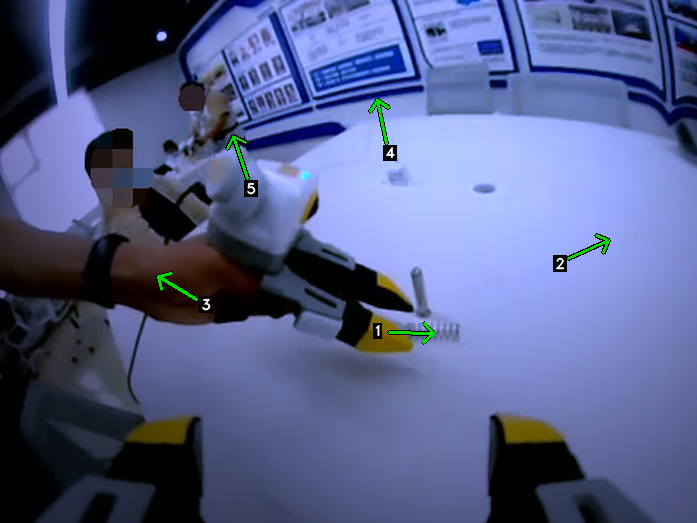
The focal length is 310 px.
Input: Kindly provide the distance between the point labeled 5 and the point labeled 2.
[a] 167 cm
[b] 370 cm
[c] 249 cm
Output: c
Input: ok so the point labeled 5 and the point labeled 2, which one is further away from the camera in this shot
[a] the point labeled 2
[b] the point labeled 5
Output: b
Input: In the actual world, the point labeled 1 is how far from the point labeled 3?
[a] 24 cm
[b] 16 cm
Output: a
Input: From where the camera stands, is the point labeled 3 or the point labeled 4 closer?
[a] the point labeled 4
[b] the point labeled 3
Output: b
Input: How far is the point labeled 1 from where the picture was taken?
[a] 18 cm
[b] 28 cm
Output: b
